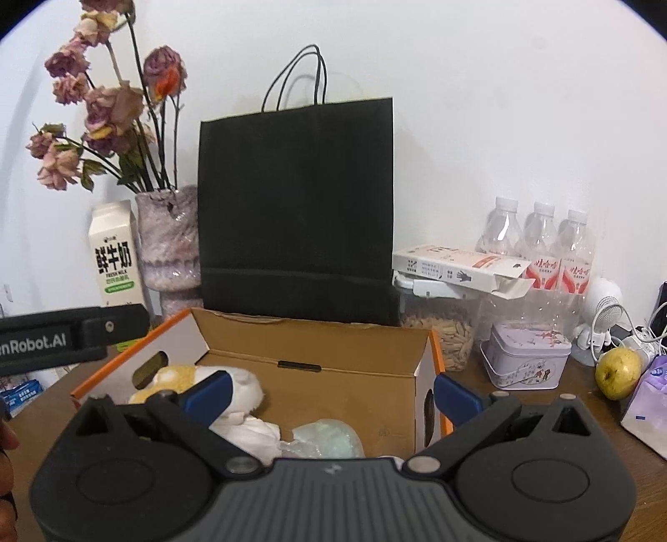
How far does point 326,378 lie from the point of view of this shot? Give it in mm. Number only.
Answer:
373
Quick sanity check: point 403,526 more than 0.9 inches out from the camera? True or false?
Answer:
true
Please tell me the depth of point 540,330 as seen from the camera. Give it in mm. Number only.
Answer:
341
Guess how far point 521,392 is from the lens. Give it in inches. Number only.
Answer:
12.7
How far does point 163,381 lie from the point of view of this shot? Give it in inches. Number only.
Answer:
10.2
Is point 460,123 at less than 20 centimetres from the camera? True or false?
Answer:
false
